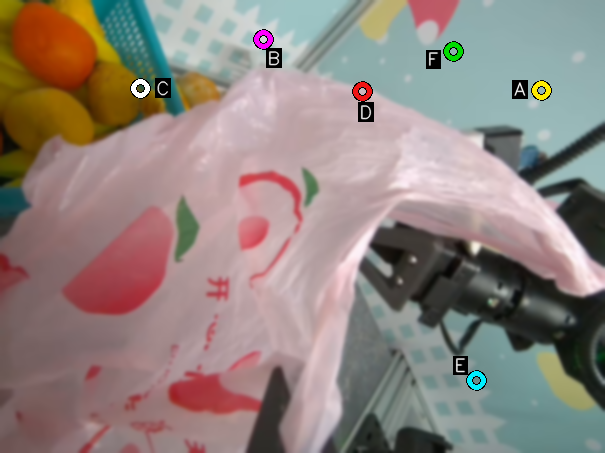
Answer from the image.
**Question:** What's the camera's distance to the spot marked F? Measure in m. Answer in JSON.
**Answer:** {"answer_m": 0.588}

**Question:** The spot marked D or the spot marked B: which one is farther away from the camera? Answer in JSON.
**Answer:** {"answer": "spot marked B"}

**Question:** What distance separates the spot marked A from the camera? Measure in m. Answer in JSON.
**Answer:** {"answer_m": 0.523}

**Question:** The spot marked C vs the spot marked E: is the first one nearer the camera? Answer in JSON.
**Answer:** {"answer": true}

